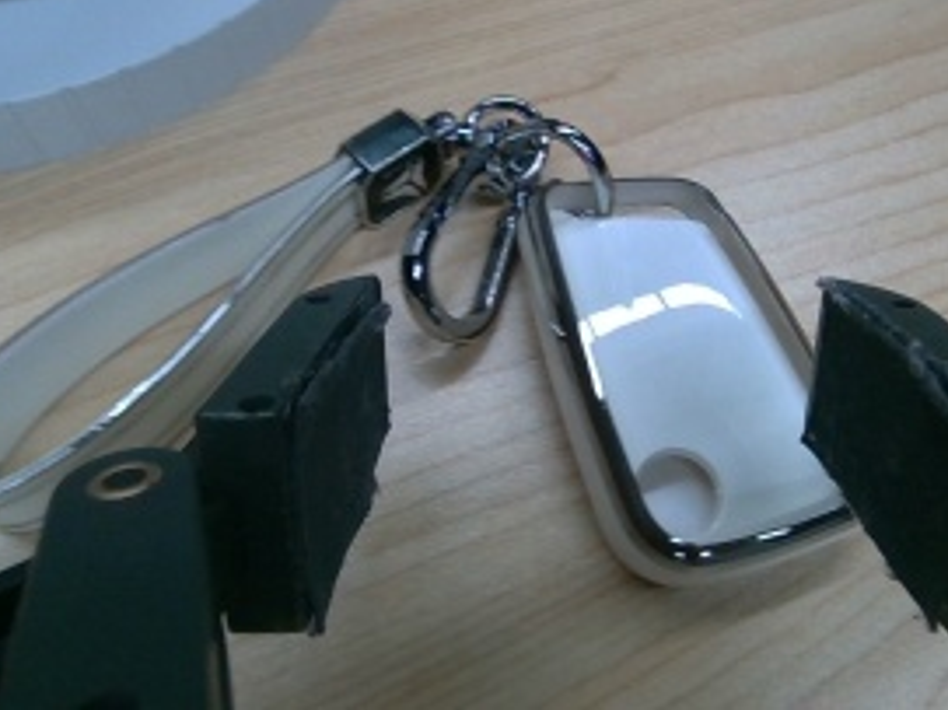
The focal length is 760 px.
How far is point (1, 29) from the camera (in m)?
0.14
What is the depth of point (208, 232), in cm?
12.3
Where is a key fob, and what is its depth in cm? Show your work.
Pixel: (669, 334)
Edge pixels: (635, 181), (732, 575)
Size in the image = √((732 − 635)² + (575 − 181)²) = 406 px
Physical size ≈ 6.7 cm
Distance from the camera = focal length × physical size ÷ size in the image = 760 × 6.7 ÷ 406 = 12.5 cm
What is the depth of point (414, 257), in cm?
11.8
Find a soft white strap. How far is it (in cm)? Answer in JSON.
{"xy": [264, 246], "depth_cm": 12.7}
